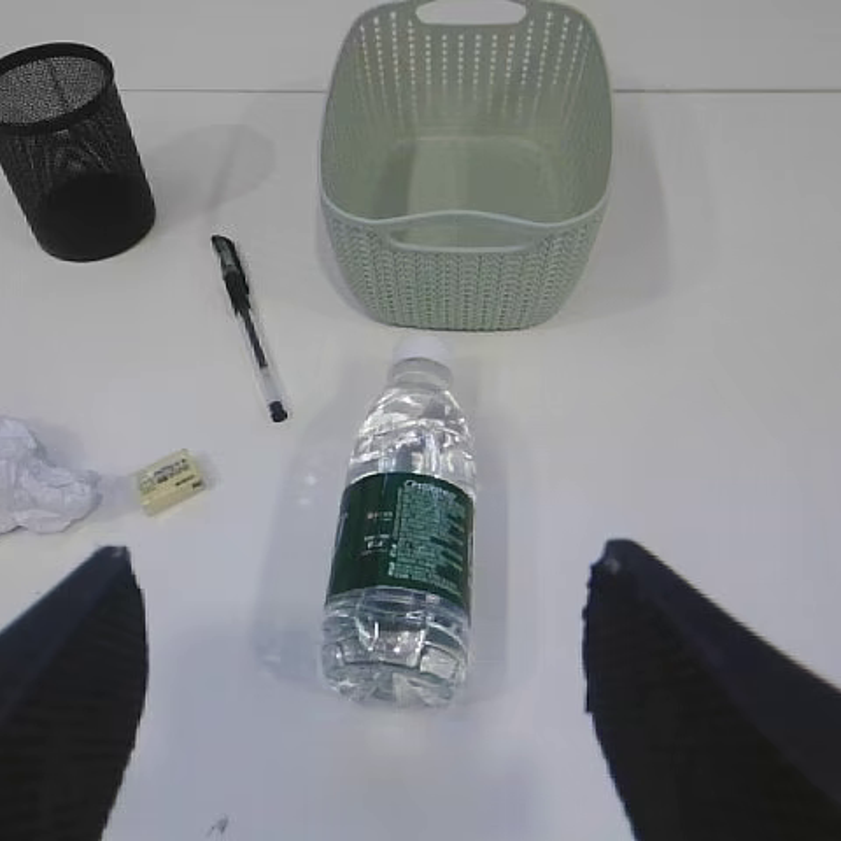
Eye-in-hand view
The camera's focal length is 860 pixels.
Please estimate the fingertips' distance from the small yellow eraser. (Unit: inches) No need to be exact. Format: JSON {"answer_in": 13}
